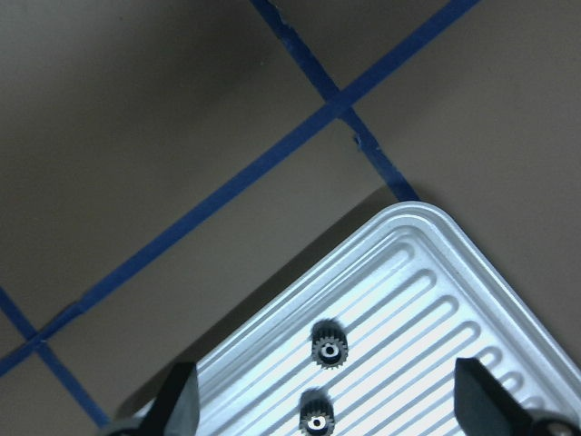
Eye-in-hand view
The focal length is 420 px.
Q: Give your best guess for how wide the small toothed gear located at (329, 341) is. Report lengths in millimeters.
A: 20 mm
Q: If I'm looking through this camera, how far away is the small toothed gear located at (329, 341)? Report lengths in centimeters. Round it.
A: 24 cm
